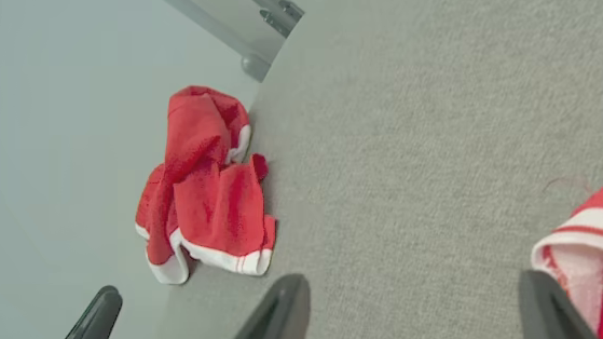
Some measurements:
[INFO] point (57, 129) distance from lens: 93.6 cm
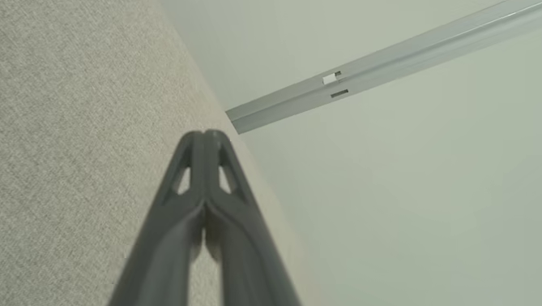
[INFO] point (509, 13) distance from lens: 73.1 cm
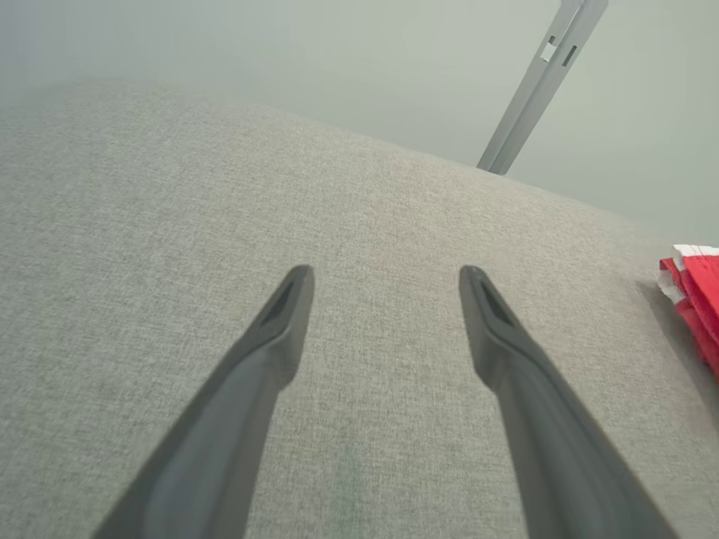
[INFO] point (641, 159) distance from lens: 71.9 cm
